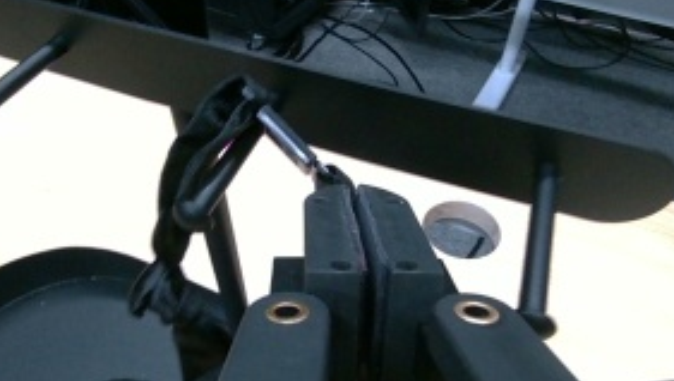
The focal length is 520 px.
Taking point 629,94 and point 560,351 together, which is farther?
point 629,94

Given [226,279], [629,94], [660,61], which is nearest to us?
[226,279]

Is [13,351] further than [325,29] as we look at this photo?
No

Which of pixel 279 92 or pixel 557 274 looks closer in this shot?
pixel 279 92

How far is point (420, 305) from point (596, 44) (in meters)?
1.885

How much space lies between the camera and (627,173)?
11.2 cm

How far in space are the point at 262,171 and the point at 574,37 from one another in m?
1.655

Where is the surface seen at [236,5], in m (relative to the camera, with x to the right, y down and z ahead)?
(-0.326, -0.591, 1.682)

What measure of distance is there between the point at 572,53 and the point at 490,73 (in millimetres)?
298

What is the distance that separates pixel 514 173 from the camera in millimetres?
121

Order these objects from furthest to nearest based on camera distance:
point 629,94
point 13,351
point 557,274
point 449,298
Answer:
1. point 629,94
2. point 557,274
3. point 13,351
4. point 449,298

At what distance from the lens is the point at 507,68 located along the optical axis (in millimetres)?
1517

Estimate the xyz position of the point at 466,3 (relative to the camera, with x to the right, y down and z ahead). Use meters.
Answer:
(0.448, -0.651, 1.871)

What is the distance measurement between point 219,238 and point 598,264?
24.0cm

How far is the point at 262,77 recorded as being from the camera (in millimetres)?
114

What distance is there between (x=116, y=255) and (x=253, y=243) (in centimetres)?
8.4

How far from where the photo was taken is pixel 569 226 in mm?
345

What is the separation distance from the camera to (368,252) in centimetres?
9.1

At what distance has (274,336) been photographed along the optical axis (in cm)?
6.6

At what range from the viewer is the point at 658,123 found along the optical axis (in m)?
1.434

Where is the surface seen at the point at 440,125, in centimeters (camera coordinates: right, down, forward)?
(2.3, -1.4, 11.9)

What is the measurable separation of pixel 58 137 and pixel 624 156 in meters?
0.406

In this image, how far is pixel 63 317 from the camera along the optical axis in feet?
0.940
